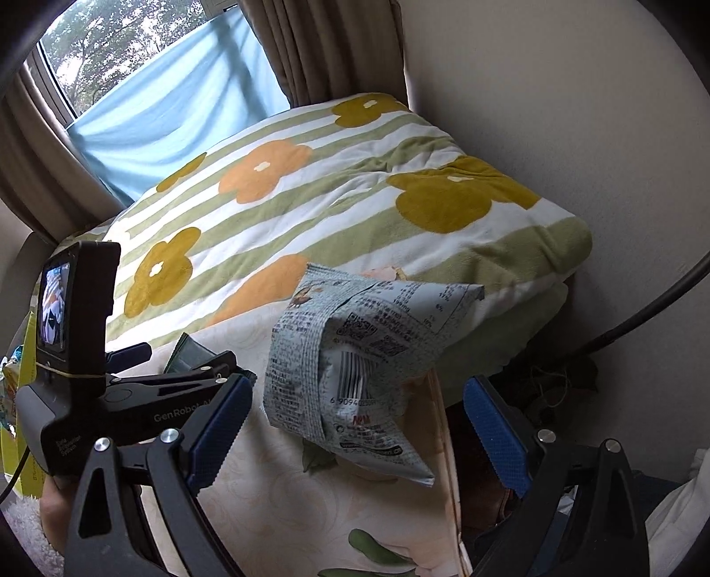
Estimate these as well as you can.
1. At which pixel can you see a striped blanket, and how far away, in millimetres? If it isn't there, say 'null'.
(355, 178), 569 millimeters
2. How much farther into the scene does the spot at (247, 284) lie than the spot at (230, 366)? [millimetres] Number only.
266
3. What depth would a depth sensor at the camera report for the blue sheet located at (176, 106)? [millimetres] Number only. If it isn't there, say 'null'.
802
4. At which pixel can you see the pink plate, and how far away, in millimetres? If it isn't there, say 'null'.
null
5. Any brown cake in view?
No.
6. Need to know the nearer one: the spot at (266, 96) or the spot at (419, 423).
spot at (419, 423)
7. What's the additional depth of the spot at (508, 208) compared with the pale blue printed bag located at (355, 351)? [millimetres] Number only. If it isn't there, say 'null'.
227
